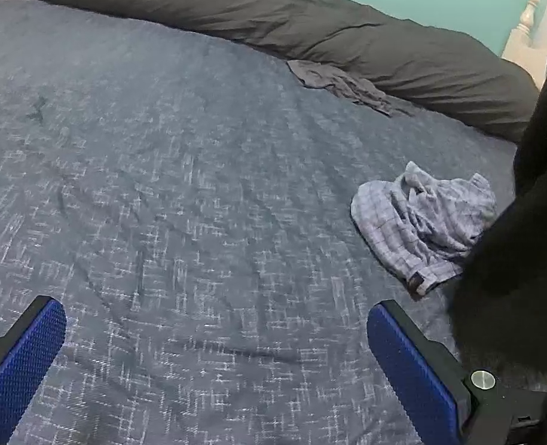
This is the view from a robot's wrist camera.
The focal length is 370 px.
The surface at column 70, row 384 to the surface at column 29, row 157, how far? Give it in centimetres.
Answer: 23 cm
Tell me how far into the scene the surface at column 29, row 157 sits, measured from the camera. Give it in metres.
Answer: 0.29 m
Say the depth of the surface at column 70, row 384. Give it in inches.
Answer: 7 in
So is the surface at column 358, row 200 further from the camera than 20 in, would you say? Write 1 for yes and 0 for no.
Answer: 0
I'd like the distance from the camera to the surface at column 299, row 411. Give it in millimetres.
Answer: 238 mm
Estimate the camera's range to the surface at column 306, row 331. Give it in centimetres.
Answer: 29 cm
